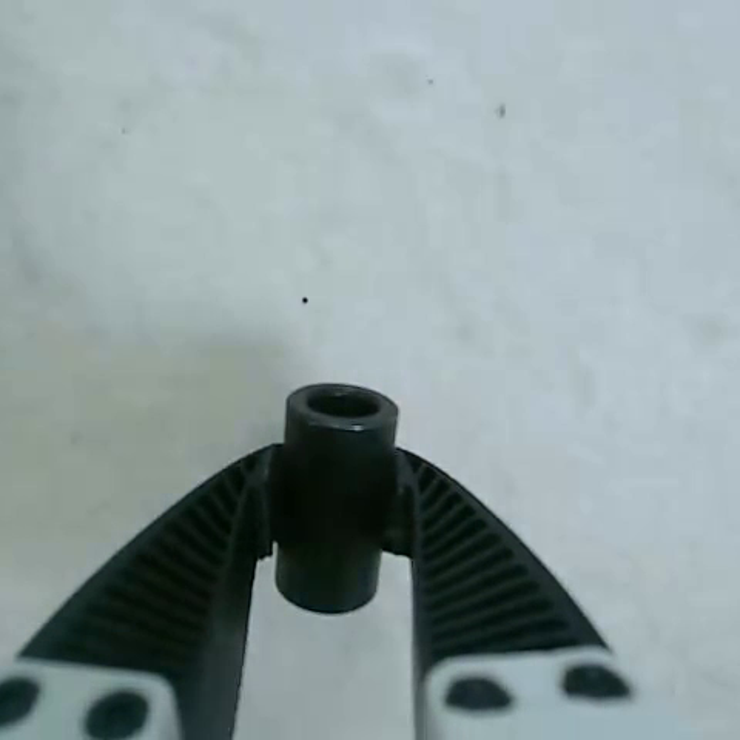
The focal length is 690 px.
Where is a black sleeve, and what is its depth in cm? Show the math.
Position in the image: (336, 532)
Opposite edges: (326, 612), (354, 385)
Apparent size = √((354 − 326)² + (612 − 385)²) = 229 px
True size ≈ 4.1 cm
Distance = focal length × true size ÷ apparent size = 690 × 4.1 ÷ 229 = 12.4 cm
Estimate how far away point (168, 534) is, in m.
0.106
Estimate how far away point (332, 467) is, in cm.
11.6
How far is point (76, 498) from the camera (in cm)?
15.1
